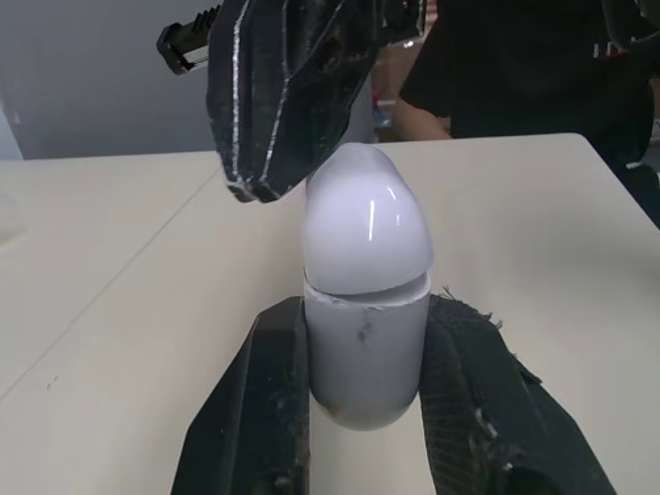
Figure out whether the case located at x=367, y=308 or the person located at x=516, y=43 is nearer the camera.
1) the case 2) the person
1
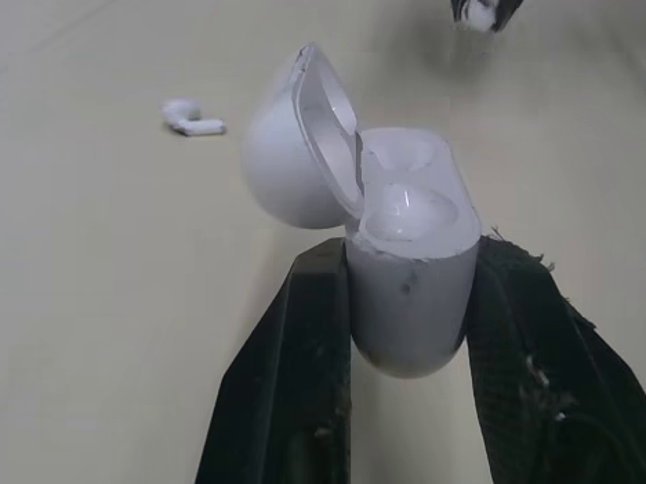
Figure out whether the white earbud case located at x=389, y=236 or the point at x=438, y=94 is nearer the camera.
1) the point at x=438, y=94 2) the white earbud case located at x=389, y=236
2
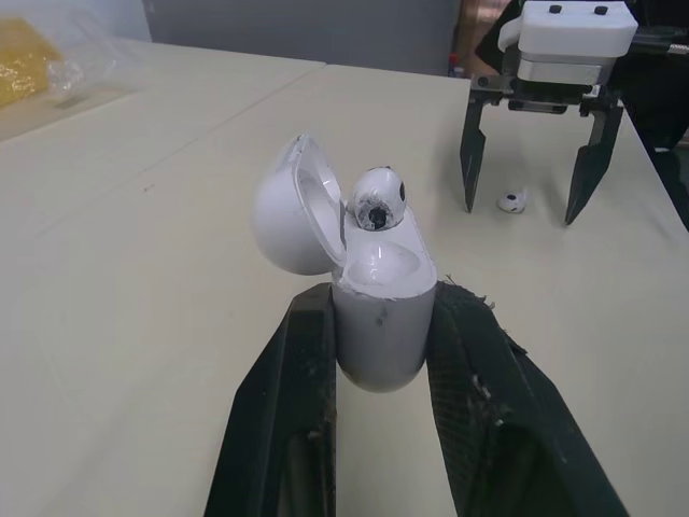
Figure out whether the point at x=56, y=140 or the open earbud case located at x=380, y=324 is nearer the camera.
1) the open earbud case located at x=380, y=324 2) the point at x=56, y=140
1
